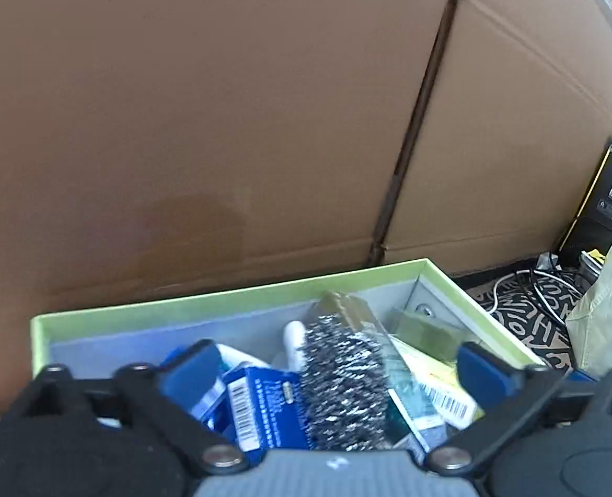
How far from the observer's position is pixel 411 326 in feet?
0.989

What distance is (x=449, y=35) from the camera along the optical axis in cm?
24.6

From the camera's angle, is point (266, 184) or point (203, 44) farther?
point (266, 184)

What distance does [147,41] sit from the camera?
6.02 inches

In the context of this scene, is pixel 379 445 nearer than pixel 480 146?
Yes

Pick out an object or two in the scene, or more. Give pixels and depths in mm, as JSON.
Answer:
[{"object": "light green box", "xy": [230, 300], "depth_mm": 228}, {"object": "steel wool scourer", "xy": [343, 381], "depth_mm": 175}]

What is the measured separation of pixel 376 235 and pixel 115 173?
21.7 centimetres

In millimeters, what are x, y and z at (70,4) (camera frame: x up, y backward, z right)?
(105, -122, -105)

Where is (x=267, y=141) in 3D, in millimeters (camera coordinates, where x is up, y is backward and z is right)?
(62, -221, -23)

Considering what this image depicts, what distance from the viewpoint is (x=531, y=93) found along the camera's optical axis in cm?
33.9

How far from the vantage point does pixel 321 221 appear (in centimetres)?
28.0

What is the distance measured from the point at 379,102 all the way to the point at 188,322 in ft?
0.616

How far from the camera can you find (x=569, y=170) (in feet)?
1.638

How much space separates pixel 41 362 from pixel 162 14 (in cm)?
17.2

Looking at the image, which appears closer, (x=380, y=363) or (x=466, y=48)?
(x=380, y=363)

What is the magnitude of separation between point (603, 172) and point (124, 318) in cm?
77.4

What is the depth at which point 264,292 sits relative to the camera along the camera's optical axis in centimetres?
23.8

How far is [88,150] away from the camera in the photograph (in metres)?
0.164
